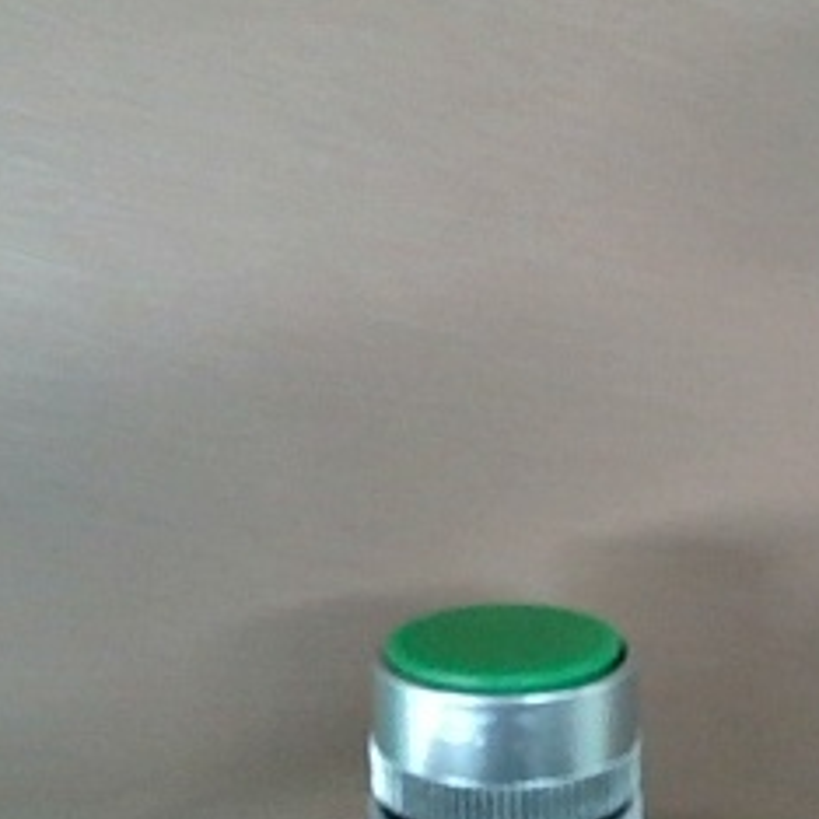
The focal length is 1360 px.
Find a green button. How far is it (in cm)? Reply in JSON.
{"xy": [470, 649], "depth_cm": 13.9}
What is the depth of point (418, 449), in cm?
17.1
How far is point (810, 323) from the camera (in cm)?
16.5
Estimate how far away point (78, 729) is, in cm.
18.1
